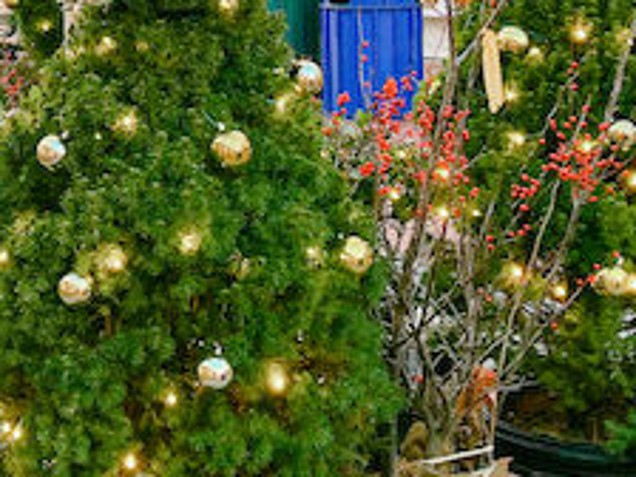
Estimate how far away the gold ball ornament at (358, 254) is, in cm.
342.4
